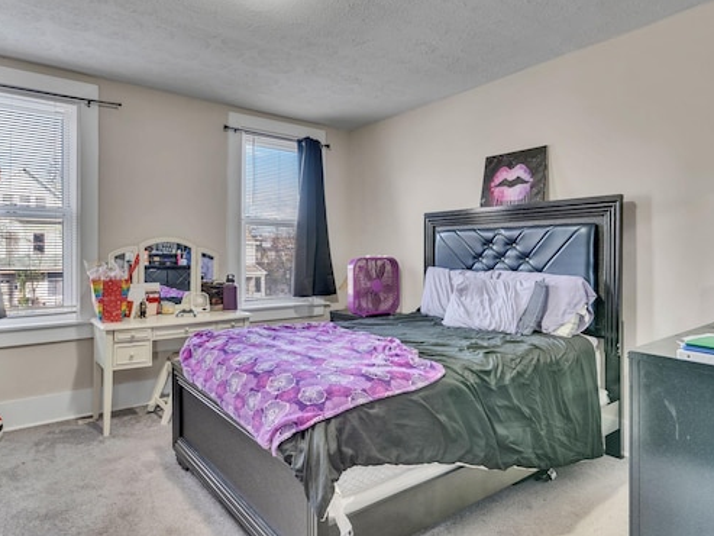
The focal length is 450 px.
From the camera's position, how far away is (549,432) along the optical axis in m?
2.14

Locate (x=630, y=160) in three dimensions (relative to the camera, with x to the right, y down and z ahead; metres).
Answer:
(1.70, -0.67, 2.72)

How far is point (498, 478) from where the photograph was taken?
214 cm

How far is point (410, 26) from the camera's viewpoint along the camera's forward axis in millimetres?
2609

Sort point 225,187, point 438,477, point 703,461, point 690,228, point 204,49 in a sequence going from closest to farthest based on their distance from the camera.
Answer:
1. point 703,461
2. point 438,477
3. point 690,228
4. point 204,49
5. point 225,187

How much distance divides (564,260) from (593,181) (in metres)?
0.55

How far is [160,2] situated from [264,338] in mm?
1899

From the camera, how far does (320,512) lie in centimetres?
143

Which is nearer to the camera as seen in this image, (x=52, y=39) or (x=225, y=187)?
(x=52, y=39)

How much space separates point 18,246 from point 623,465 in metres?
4.23

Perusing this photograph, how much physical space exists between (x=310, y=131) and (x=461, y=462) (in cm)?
366

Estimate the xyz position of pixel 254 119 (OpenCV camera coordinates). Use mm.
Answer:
(-970, -1405, 4176)

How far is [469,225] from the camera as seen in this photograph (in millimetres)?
3563

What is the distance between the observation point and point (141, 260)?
3614mm

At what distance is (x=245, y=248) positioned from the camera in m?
4.20

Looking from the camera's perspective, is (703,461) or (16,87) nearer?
(703,461)

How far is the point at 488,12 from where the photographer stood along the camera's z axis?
2.44m

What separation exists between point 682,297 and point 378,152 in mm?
2951

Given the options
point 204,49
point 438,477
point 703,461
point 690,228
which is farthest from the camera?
point 204,49

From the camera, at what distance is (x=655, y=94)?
260 centimetres

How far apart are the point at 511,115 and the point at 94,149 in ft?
10.5

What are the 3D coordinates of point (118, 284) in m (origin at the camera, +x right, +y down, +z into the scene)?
(-1.73, 0.12, 3.25)

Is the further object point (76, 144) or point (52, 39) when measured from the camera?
point (76, 144)
